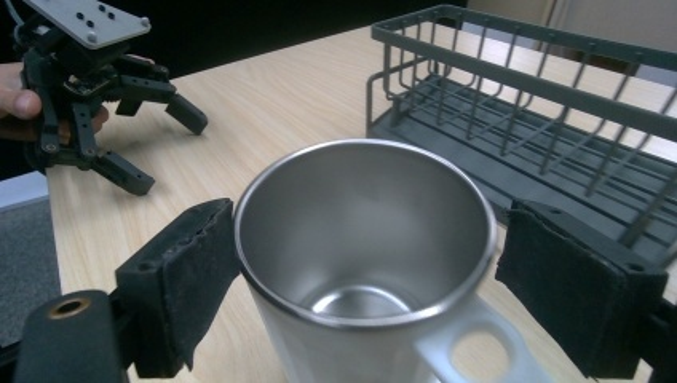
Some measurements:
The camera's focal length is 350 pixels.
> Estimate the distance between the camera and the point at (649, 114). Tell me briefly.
Estimated at 154 mm.
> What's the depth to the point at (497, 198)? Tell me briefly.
About 246 mm.
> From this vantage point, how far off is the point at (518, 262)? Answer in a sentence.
The camera is 92 mm from the point at (518, 262).
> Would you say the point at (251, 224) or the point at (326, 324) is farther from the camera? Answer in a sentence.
The point at (251, 224) is farther.
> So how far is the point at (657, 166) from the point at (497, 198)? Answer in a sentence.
It comes to 97 mm.
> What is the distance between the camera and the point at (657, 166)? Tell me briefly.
Roughly 221 mm.
